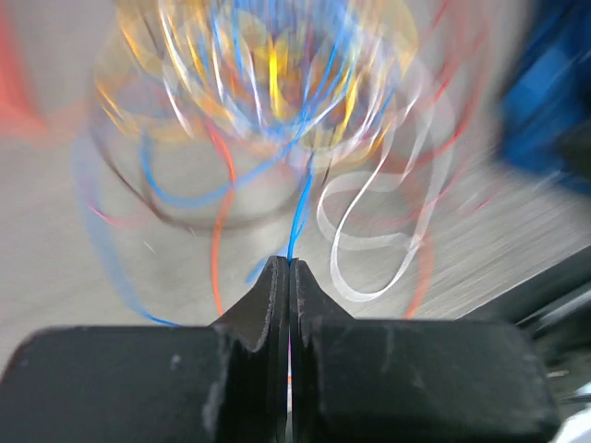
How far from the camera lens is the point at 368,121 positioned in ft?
1.107

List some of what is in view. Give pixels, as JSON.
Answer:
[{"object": "blue cable", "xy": [297, 218]}]

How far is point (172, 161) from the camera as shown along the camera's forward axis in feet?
1.003

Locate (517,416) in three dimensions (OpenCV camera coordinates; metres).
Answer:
(0.018, 0.016, 0.029)

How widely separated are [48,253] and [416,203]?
32.4 centimetres

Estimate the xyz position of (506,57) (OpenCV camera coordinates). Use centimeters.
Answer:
(22.6, -17.8, 38.5)

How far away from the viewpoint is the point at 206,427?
1.14 inches

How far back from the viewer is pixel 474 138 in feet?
1.220

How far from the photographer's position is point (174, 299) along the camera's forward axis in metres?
0.302

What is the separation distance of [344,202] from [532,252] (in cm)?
21.7

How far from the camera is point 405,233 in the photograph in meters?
0.351

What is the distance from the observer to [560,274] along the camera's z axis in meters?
0.391

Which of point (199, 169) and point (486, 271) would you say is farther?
point (486, 271)

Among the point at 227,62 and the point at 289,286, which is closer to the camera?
the point at 289,286

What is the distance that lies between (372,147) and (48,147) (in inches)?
10.89

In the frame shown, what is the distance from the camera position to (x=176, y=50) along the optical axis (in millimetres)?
306

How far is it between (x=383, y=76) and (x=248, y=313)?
0.326 meters

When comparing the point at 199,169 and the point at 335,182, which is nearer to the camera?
the point at 199,169
